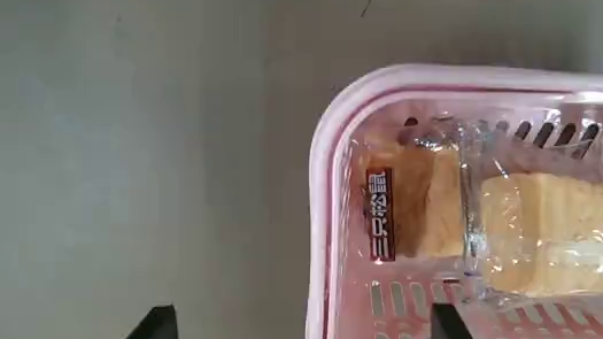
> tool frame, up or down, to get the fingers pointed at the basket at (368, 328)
down
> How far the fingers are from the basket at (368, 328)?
0.206 m
